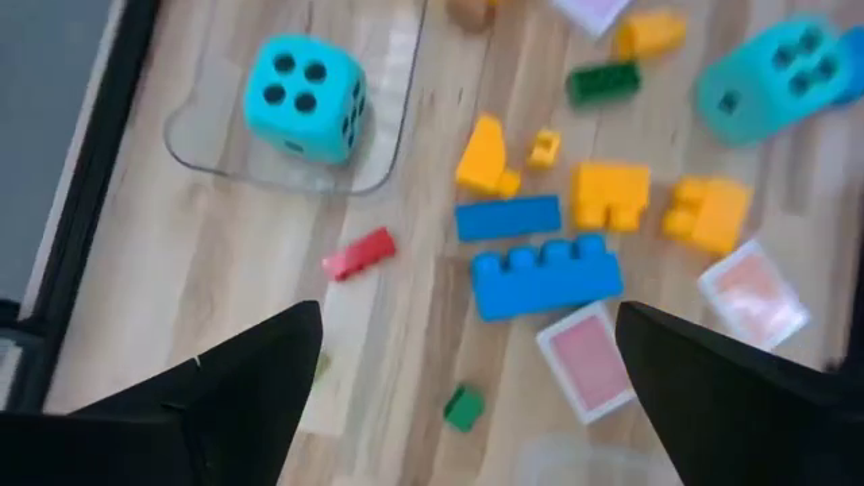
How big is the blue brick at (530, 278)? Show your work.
True size: about 13.2 cm
Opposite edges: (473, 289), (617, 263)
Size in the image = sqrt((617 - 473)^2 + (289 - 263)^2) = 146 px
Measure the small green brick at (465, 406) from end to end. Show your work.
True size: about 3.6 cm
Opposite edges: (452, 426), (476, 390)
Size in the image = sqrt((476 - 452)^2 + (426 - 390)^2) = 43 px
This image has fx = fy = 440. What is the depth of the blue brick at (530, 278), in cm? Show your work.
Depth = focal length * true size / size in the image = 440 * 13.2 / 146 = 39.8 cm
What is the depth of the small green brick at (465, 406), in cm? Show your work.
Depth = focal length * true size / size in the image = 440 * 3.6 / 43 = 36.8 cm
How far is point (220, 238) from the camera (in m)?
0.409
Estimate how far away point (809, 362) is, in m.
0.417
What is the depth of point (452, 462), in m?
0.399
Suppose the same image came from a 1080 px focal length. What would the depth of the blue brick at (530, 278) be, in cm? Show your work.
Depth = focal length * true size / size in the image = 1080 * 13.2 / 146 = 97.6 cm
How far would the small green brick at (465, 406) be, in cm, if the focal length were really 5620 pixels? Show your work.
Depth = focal length * true size / size in the image = 5620 * 3.6 / 43 = 470.5 cm
